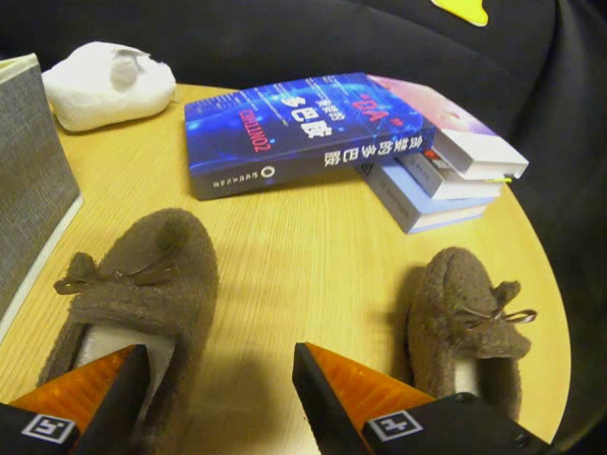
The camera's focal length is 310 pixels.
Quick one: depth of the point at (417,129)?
317 millimeters
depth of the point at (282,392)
182 millimeters
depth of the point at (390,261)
300 millimeters
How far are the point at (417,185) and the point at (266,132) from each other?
184 millimeters
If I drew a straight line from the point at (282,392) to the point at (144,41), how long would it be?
707 millimeters
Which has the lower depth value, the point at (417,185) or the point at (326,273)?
The point at (326,273)
